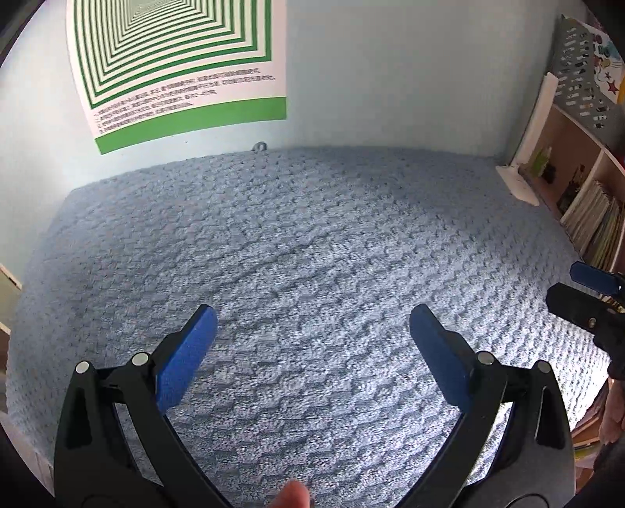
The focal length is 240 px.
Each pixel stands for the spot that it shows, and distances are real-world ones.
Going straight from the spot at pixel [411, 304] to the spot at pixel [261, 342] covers 17.5 centimeters.
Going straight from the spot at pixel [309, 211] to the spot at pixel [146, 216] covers 28.0 centimeters.
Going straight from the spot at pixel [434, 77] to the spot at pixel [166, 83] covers 52.7 centimeters.
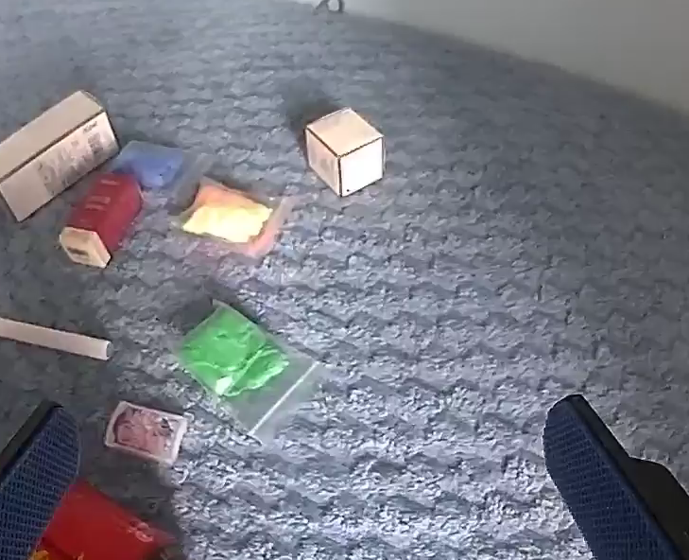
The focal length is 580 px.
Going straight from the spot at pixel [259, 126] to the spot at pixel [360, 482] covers 28.4 centimeters.
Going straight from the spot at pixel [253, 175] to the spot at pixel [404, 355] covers 17.6 centimeters.
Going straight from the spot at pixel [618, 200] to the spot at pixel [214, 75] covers 35.4 centimeters.
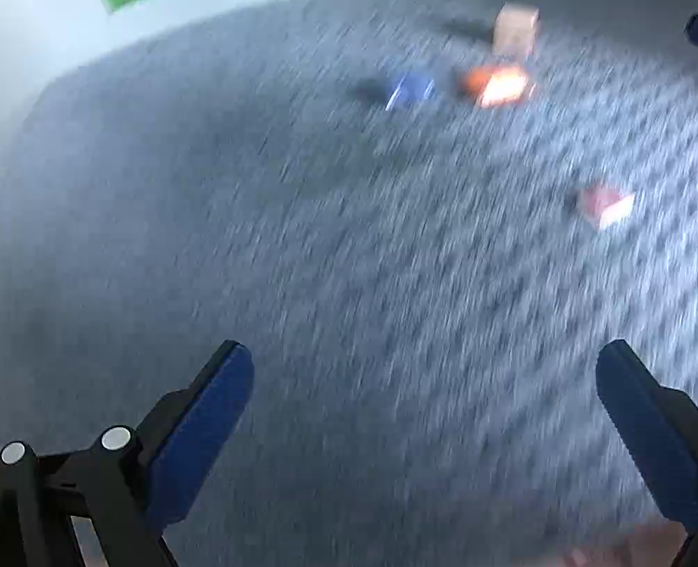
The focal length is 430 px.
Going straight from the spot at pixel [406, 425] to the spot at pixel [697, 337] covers 20.6 centimeters.
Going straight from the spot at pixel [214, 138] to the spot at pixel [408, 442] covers 32.4 centimeters.
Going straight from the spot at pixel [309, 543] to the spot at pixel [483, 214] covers 25.3 centimeters.
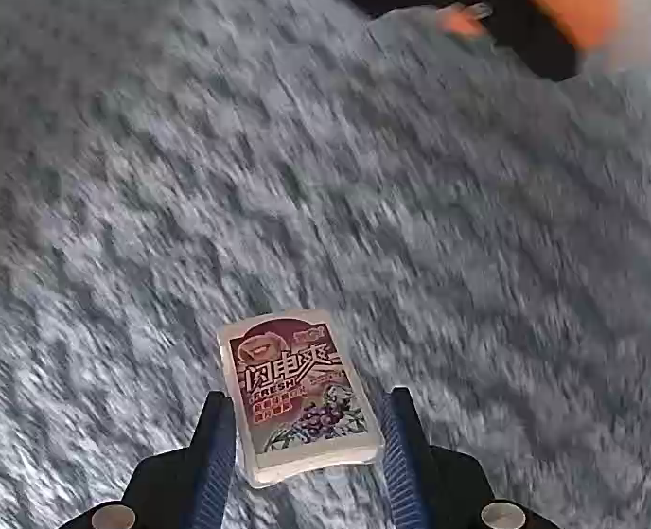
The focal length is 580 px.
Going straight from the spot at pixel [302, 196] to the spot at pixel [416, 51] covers 9.5 centimeters.
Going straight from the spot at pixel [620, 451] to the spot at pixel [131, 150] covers 21.9 centimeters.
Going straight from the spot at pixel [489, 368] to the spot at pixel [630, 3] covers 22.1 centimeters.
